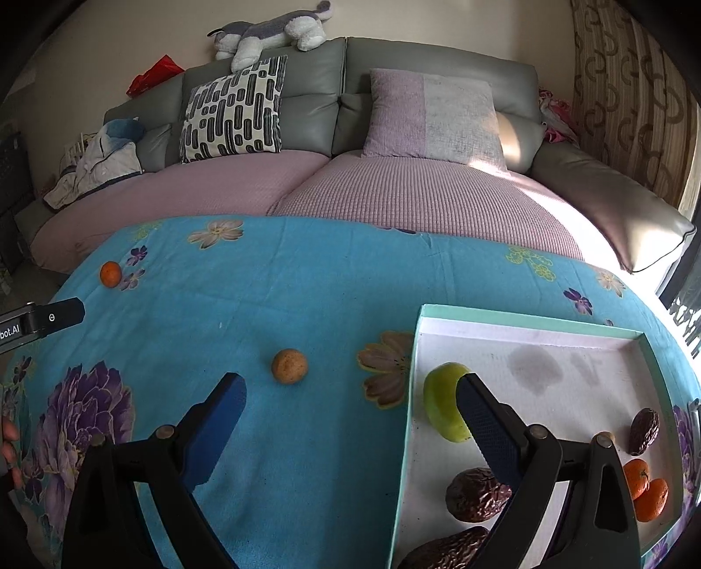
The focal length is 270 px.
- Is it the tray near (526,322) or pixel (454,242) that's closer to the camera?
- The tray near (526,322) is nearer.
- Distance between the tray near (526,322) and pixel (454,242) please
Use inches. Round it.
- That's roughly 6 inches.
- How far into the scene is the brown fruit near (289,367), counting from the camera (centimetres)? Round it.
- The depth is 18 centimetres.
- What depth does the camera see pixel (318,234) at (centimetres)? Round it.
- Around 33 centimetres.
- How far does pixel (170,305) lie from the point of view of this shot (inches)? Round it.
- Its depth is about 9 inches.
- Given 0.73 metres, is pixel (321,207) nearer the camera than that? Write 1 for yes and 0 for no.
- 1
